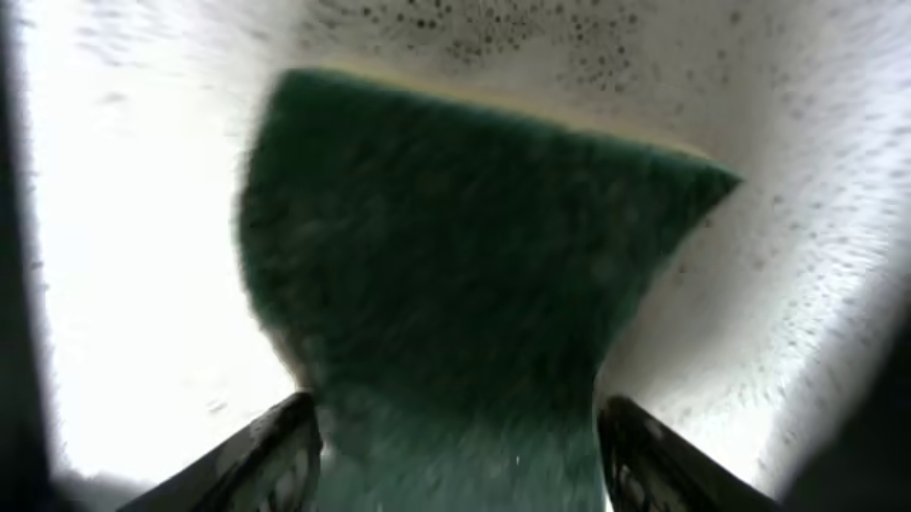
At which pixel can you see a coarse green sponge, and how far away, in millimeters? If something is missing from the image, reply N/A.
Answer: x=456, y=256, 85 millimetres
